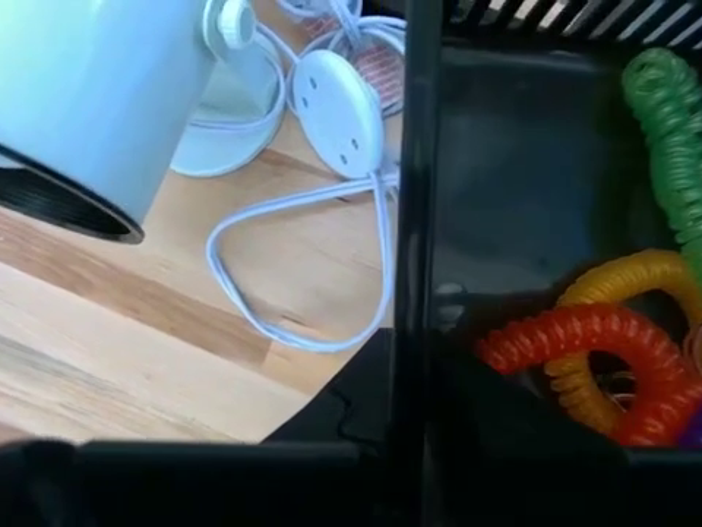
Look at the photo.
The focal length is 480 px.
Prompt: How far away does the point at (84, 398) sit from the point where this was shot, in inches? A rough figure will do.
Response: Approx. 12 in

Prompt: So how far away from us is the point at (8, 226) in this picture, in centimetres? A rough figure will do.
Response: Approx. 32 cm

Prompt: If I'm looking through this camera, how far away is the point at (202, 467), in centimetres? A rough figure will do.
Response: Approx. 3 cm

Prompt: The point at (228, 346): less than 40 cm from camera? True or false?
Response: True

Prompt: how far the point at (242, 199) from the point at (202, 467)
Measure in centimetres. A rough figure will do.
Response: Approx. 28 cm

